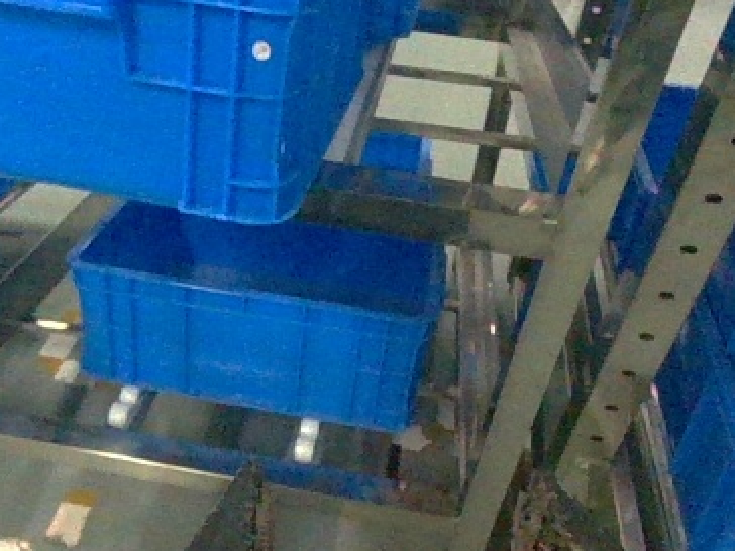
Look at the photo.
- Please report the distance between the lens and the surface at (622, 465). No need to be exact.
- About 85 centimeters
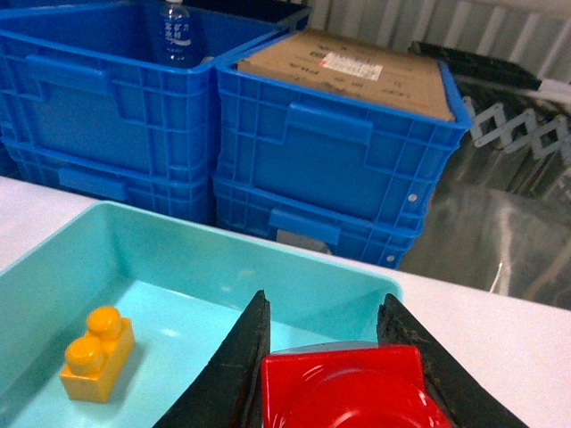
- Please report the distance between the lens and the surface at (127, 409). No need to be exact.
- About 30 centimeters
